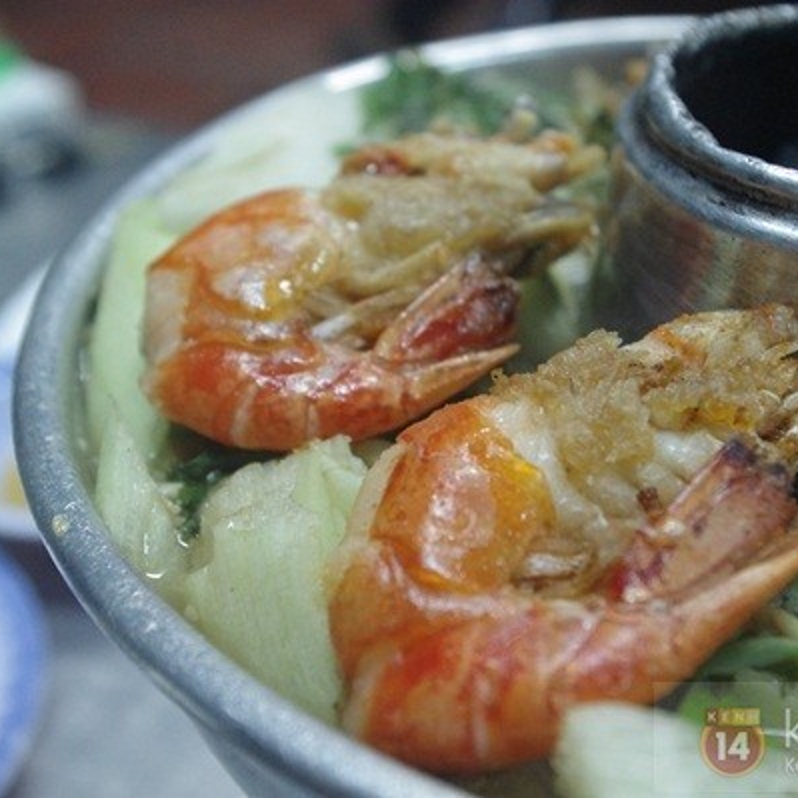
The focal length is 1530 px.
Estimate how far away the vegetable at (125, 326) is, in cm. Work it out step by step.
Edges: (150, 199), (138, 448)
Physical size ≈ 4.5 cm
Size in pixels = √((150 - 138)² + (448 - 199)²) = 249 px
Distance = focal length × physical size / size in pixels = 1530 × 4.5 / 249 = 27.7 cm
